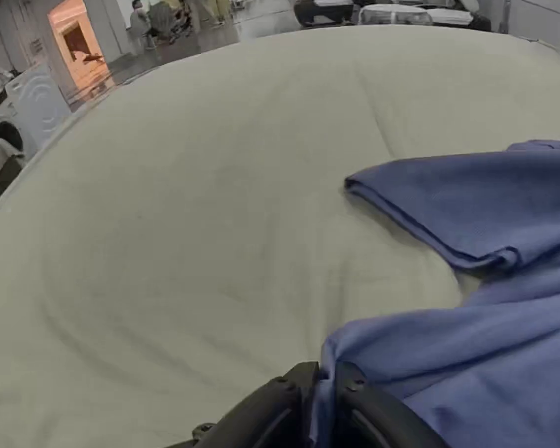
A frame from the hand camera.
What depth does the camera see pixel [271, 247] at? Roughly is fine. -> 17cm
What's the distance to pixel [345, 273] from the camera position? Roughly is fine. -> 15cm
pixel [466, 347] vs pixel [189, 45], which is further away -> pixel [189, 45]
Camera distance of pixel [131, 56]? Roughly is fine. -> 533cm
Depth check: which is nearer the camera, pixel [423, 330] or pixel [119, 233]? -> pixel [423, 330]
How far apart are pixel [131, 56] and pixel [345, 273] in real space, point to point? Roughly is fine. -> 743cm
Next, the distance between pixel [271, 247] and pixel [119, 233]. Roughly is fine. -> 14cm
